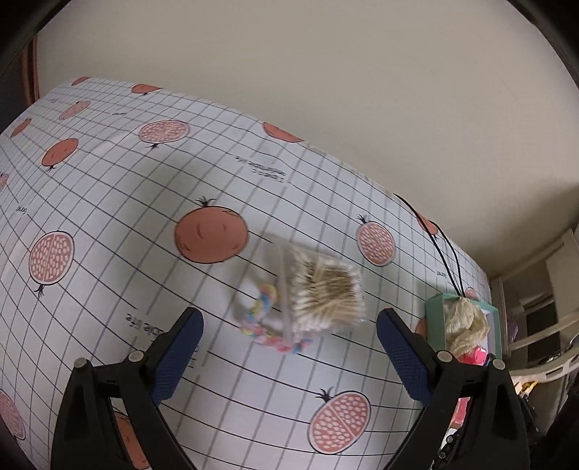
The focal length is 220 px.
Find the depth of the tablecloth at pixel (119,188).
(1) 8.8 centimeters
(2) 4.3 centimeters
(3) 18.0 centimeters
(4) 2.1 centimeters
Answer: (3) 18.0 centimeters
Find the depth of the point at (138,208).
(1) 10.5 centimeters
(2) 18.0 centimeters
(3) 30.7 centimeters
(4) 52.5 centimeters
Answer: (2) 18.0 centimeters
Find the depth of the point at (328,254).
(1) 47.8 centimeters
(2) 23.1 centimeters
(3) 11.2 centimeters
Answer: (2) 23.1 centimeters
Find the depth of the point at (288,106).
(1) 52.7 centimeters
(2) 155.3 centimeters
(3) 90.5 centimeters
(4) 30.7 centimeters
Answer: (4) 30.7 centimeters
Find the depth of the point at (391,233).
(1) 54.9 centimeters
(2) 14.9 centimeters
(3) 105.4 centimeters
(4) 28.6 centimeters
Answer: (4) 28.6 centimeters
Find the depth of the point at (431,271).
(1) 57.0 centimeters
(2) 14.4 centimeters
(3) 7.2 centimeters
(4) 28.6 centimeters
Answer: (4) 28.6 centimeters
